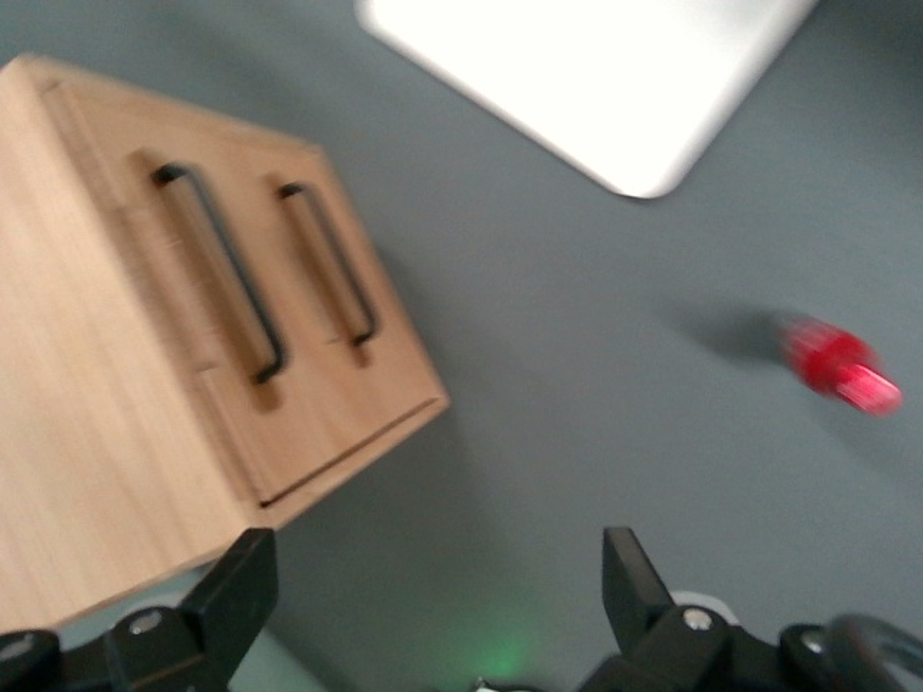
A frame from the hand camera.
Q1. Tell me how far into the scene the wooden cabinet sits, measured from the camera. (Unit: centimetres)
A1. The image puts the wooden cabinet at a depth of 35.3 cm.

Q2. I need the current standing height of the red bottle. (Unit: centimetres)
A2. The red bottle stands 12.3 cm high.

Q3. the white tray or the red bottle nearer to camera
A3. Comparing the white tray with the red bottle, the nearer to the camera is the red bottle.

